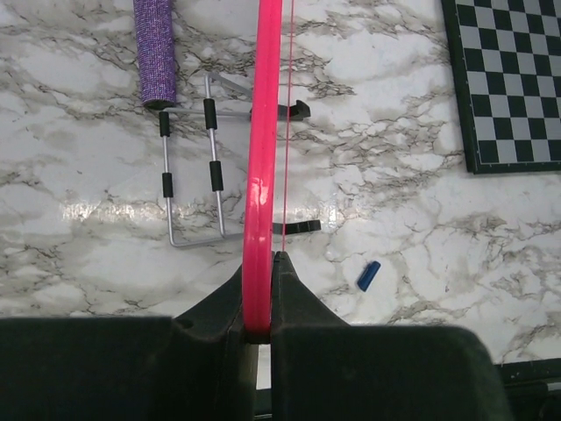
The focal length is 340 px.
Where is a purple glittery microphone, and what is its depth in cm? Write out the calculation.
Location: (152, 13)
Edges: (138, 55), (174, 53)
Size in the image = √((174 - 138)² + (55 - 53)²) = 36 px
Physical size ≈ 3.8 cm
Depth = focal length × physical size / size in the image = 340 × 3.8 / 36 = 35.9 cm
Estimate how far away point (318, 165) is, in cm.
44.4
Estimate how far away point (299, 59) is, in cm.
45.3
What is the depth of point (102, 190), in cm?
36.7
